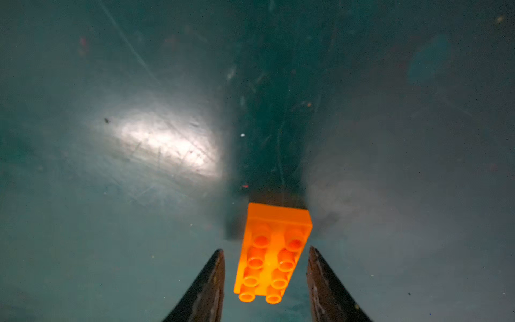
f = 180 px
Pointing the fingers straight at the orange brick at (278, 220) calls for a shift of 8 millimeters right and 29 millimeters up.
